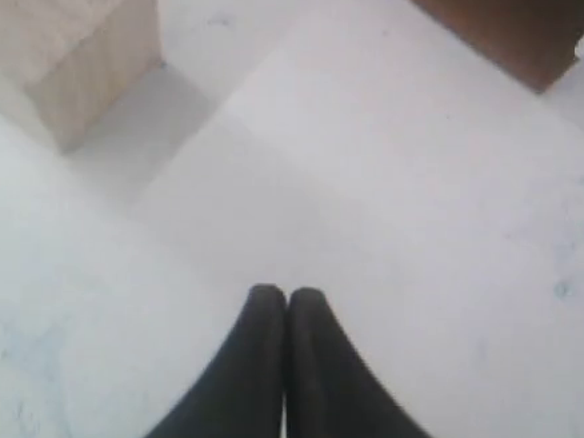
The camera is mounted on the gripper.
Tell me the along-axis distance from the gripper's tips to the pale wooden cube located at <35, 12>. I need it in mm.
128 mm
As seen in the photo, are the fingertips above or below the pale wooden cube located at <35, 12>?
below
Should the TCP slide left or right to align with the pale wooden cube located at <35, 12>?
left
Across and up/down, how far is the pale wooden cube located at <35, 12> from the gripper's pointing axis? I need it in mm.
left: 85 mm, then up: 51 mm
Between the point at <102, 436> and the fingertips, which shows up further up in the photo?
the fingertips
